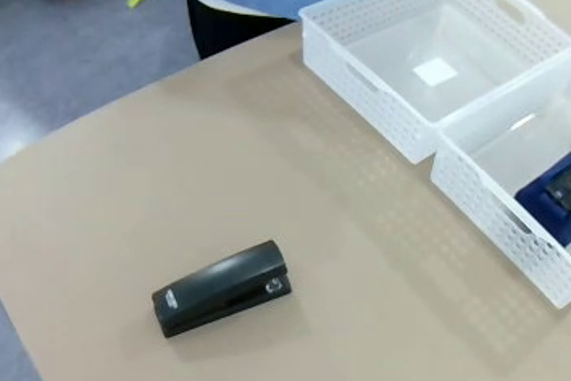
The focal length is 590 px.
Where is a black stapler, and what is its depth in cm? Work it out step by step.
Position in the image: (244, 280)
Edges: (155, 312), (285, 264)
Apparent span = √((285 − 155)² + (312 − 264)²) = 139 px
True span ≈ 11.5 cm
Distance = focal length × true span / apparent span = 590 × 11.5 / 139 = 48.8 cm
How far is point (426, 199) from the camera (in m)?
0.596
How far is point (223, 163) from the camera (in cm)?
59.3
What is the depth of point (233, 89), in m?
0.648
